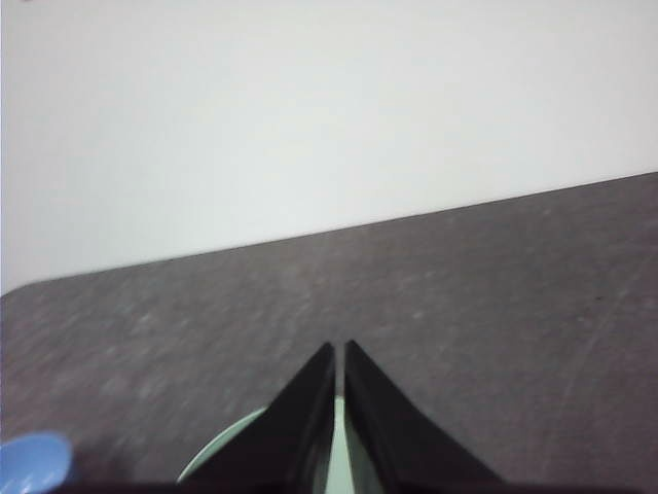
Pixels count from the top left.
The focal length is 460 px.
Straight-line range from the fingertips to the blue bowl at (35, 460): 43.8cm.
